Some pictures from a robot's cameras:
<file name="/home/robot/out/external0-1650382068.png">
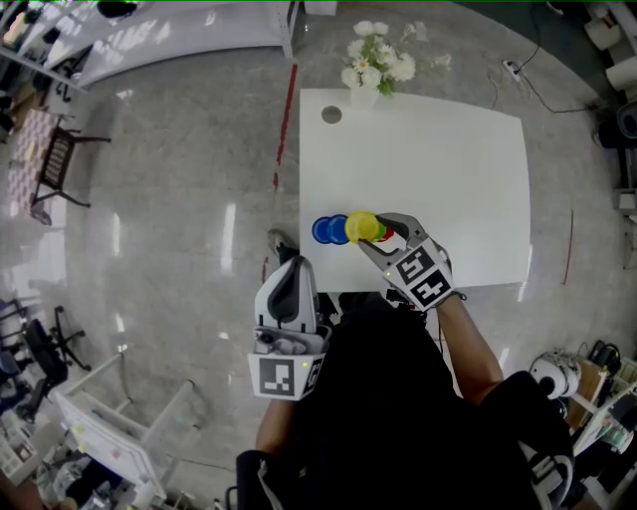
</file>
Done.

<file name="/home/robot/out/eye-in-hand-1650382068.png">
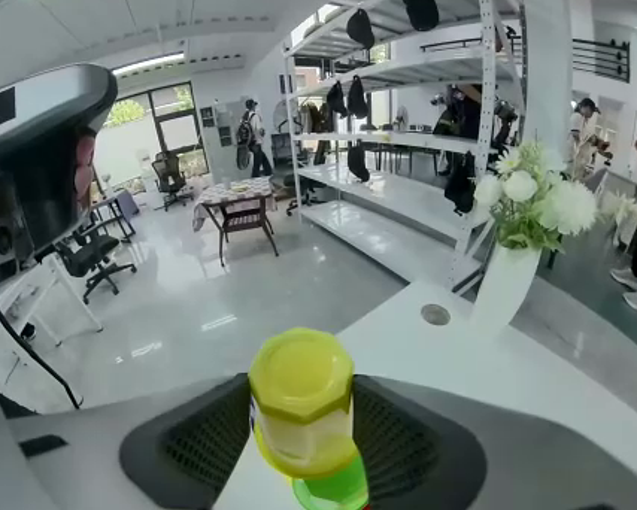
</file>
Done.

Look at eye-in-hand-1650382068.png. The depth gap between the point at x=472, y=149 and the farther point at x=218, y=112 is 11.1 feet.
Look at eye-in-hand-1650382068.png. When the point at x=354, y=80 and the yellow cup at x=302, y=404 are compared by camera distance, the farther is the point at x=354, y=80.
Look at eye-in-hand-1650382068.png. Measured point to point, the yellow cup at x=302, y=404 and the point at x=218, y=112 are 18.7 feet apart.
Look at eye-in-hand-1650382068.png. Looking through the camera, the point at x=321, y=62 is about 15.4 feet away.
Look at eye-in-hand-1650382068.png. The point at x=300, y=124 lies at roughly 16.1 feet from the camera.
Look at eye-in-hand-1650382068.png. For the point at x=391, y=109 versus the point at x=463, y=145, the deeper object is the point at x=391, y=109.
